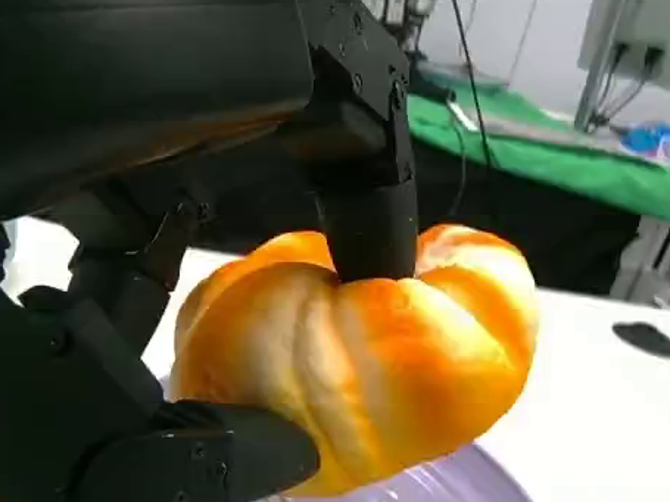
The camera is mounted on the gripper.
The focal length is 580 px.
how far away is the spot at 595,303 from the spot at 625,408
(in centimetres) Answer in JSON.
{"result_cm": 18.5}
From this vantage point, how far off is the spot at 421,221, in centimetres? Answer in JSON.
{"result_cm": 79.3}
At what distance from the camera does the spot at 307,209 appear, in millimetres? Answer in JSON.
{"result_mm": 769}
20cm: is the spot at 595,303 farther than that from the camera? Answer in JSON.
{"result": true}
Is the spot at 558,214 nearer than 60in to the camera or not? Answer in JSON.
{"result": true}
